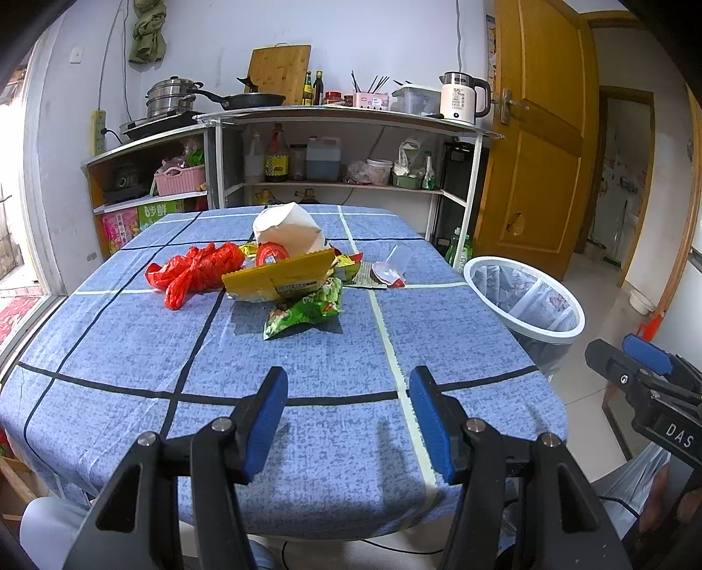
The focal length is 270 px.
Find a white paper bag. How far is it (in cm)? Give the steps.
Location: (290, 228)
Edge pixels: (254, 238), (316, 224)
Span in pixels = sqrt((316 - 254)^2 + (238 - 224)^2) = 64 px
Real span ≈ 6.5 cm
Depth = focal length * real span / span in pixels = 270 * 6.5 / 64 = 27.4 cm
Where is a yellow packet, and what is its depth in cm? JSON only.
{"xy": [281, 276], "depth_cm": 19.4}
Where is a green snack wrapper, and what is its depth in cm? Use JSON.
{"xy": [307, 311], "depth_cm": 22.7}
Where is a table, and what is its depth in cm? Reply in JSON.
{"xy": [307, 351], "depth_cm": 21.9}
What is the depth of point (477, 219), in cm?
114.6
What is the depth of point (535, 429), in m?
0.15
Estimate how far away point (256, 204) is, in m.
1.24
